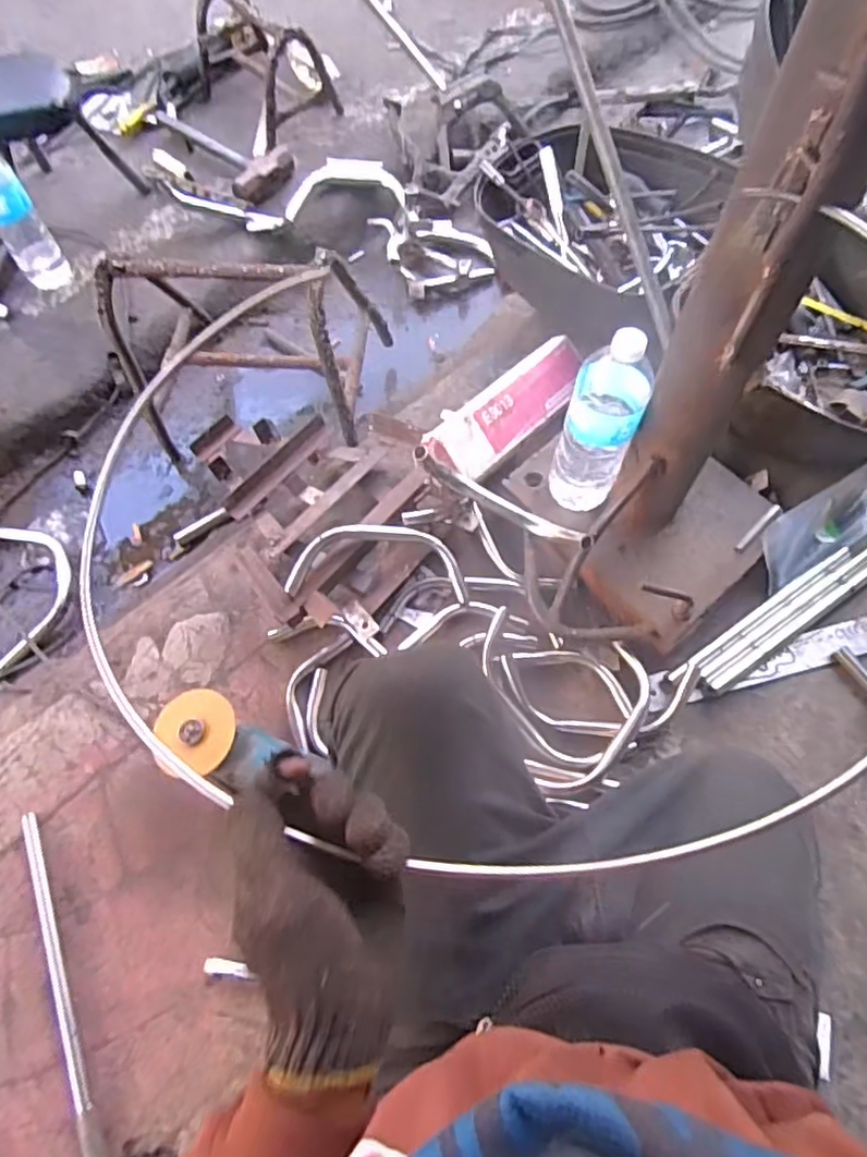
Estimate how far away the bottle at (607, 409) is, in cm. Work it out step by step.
Edge pixels: (634, 327), (573, 511)
True size ≈ 21.9 cm
Size in pixels = √((634 − 573)² + (511 − 327)²) = 194 px
Focal length ≈ 660 px
Depth = focal length × true size / size in pixels = 660 × 21.9 / 194 = 74.5 cm
